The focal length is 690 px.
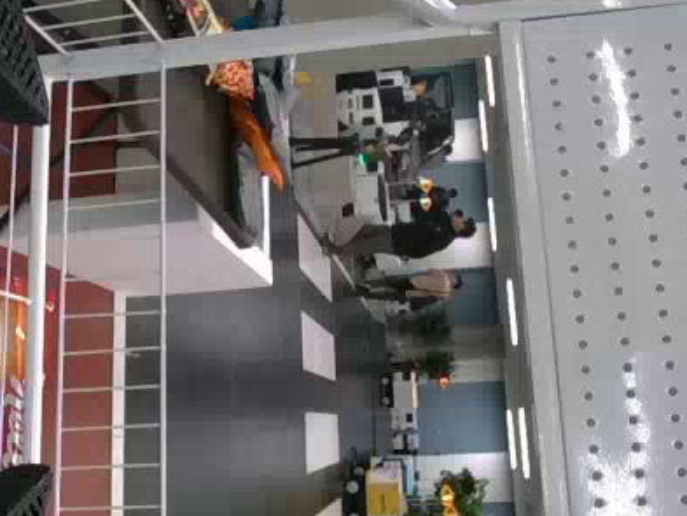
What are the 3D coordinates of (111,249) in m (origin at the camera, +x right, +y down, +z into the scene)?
(-0.678, -0.025, 1.991)

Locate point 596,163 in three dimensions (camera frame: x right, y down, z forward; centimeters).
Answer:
(16.3, -6.1, 45.2)

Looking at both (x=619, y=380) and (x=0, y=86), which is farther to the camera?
(x=619, y=380)

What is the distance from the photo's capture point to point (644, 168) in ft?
1.47

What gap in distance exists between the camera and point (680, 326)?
1.385 ft

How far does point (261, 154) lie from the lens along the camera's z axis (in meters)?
1.64

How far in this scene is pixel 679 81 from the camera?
1.499 feet

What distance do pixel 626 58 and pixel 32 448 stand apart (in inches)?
18.84

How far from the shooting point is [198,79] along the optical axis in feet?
4.64

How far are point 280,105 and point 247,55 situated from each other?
4.119 feet

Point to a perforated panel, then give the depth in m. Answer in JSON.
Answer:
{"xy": [680, 331], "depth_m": 0.422}

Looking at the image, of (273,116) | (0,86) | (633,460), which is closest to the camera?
(0,86)

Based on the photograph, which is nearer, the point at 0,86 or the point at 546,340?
the point at 0,86

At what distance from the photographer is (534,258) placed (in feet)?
1.45

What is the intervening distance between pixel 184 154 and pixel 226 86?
0.24 m

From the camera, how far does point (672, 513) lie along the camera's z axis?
39.2 centimetres

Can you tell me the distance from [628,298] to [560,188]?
0.268 feet

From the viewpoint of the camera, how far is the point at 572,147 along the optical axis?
45.6 centimetres
